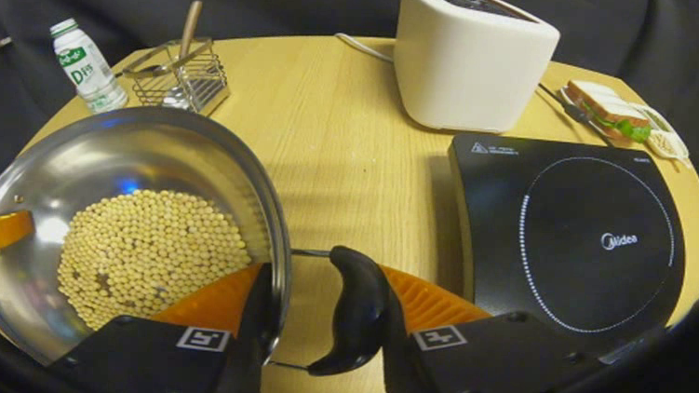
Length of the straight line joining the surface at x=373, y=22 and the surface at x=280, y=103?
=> 37 cm
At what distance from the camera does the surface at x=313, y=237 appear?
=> 22 cm
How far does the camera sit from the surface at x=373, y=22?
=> 49 cm
